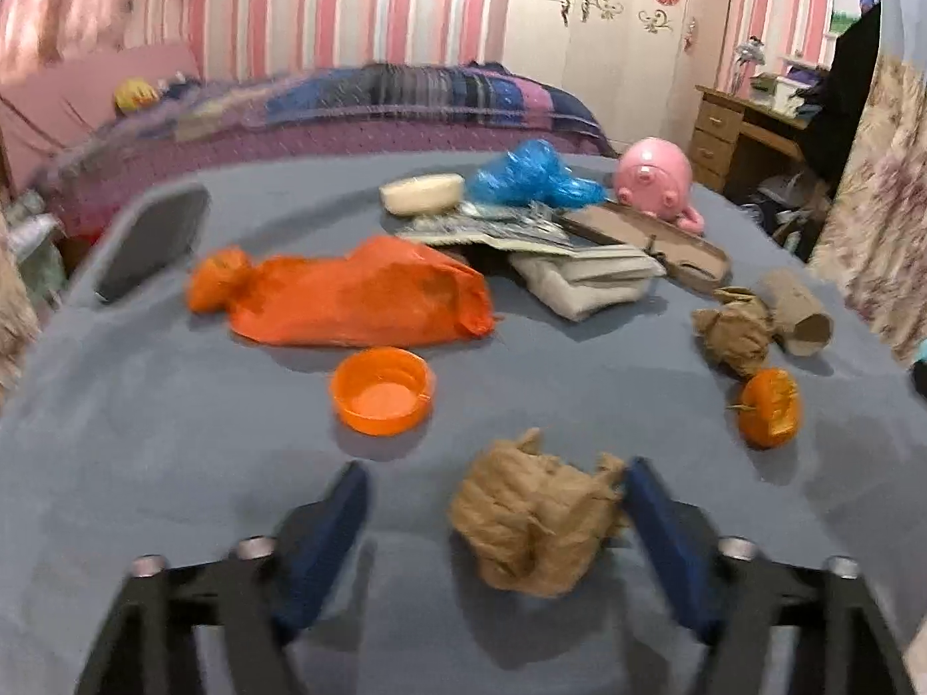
width across the orange cap at (381, 399) (centimetres) = 4.2
estimated 3D distance, the orange cap at (381, 399) to the paper wad at (536, 518) (centimetres) = 8.9
foreground pick, the table at (162, 444) vs the orange peel at (769, 407) = table
